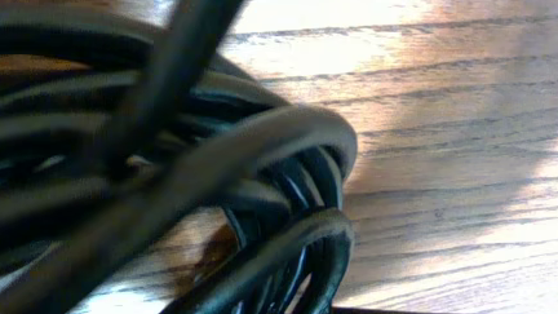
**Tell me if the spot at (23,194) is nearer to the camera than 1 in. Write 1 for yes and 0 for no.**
0

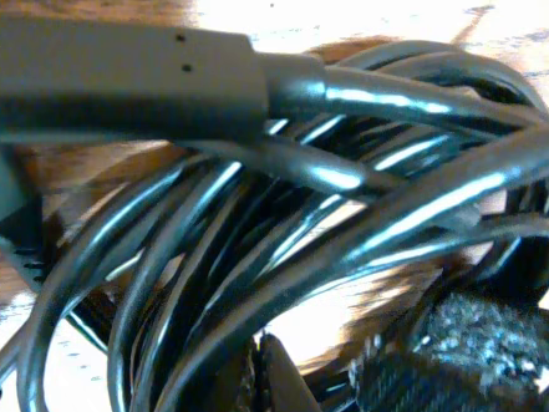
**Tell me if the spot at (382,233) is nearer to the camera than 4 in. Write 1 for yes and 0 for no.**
1

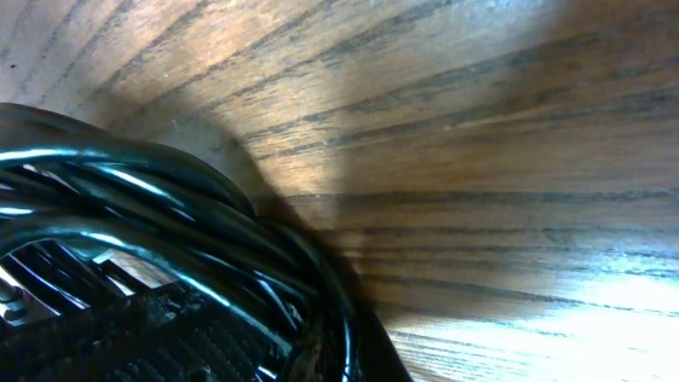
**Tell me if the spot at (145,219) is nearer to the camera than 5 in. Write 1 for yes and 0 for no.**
1

